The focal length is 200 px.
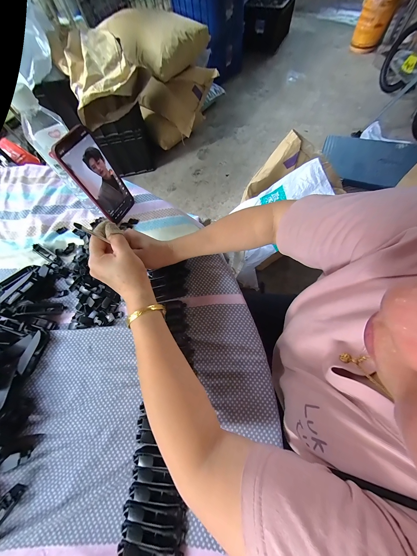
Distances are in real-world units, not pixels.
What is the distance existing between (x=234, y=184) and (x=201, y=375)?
61.45 inches

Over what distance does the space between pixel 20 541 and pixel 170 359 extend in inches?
11.62

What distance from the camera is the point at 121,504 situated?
0.255m

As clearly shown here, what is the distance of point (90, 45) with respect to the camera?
3.397 ft

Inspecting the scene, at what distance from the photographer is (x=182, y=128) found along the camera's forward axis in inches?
65.06

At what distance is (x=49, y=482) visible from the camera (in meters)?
0.267

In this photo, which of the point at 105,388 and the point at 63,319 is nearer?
the point at 105,388

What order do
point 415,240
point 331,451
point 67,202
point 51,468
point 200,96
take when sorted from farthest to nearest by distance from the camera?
point 200,96 → point 67,202 → point 51,468 → point 331,451 → point 415,240

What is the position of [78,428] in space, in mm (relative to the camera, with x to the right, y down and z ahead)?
(-192, 223, 290)

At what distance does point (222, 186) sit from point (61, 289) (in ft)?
4.781

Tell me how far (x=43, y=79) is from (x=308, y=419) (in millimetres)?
1822

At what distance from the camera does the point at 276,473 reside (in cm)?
16.1

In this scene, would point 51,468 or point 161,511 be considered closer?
point 161,511

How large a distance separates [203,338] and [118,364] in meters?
0.144

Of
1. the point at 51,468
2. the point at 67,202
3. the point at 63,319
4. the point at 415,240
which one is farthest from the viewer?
the point at 67,202

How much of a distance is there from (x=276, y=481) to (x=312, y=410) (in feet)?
0.283

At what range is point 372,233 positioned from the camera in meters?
0.195

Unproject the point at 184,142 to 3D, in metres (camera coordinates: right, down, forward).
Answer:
(-0.219, -1.225, 1.770)

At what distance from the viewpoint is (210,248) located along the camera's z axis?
34.3cm

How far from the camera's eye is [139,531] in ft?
0.777

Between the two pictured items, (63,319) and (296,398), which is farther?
(63,319)

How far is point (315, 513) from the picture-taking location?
0.138m

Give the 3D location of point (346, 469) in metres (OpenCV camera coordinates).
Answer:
(0.119, 0.165, 0.169)
